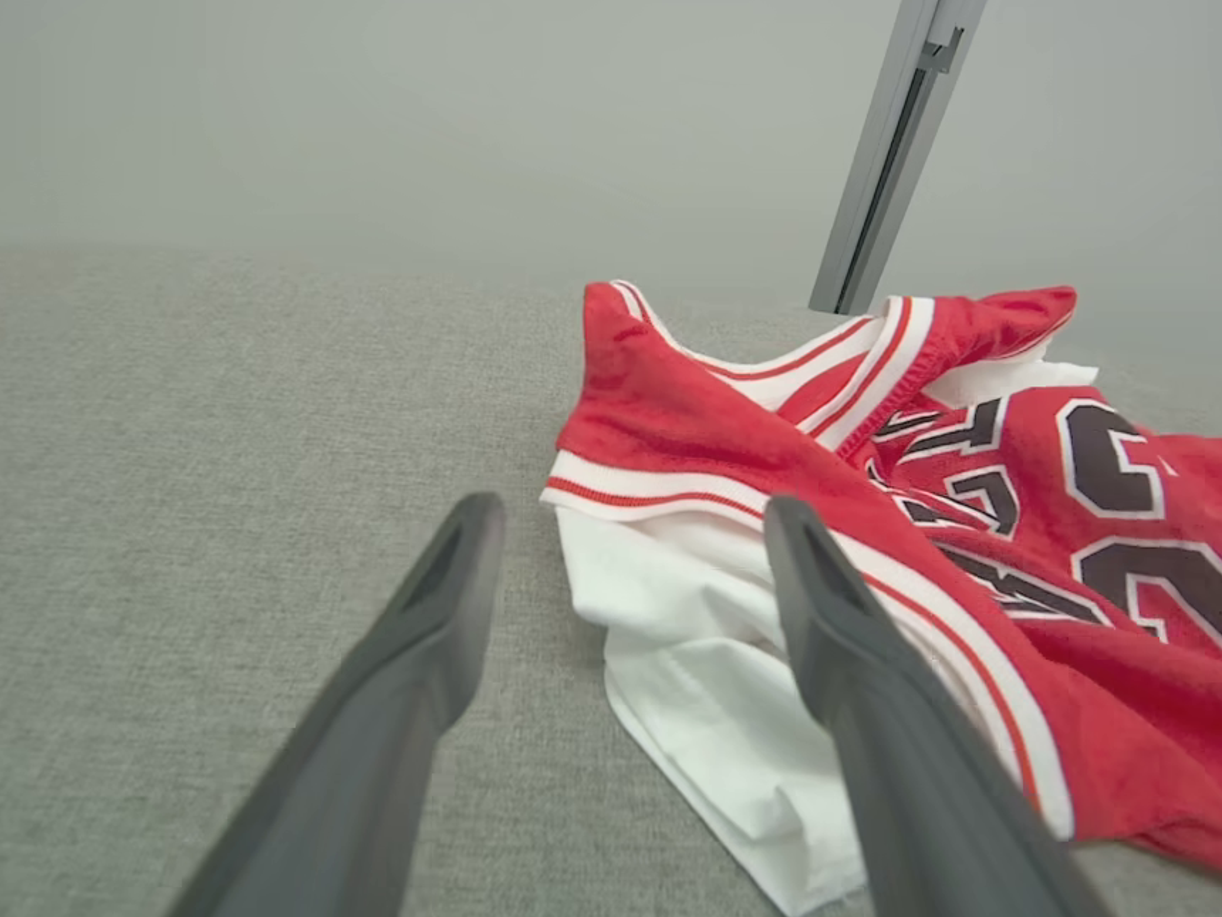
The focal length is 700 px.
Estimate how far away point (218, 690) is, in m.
0.160
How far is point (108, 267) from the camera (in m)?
0.329
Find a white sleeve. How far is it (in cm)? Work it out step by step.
Pixel: (668, 572)
Endpoints: (649, 519), (785, 914)
Apparent size = sqrt((785 - 649)^2 + (914 - 519)^2) = 418 px
Physical size ≈ 9.2 cm
Distance = focal length * physical size / apparent size = 700 * 9.2 / 418 = 15.4 cm
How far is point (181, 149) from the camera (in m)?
0.605
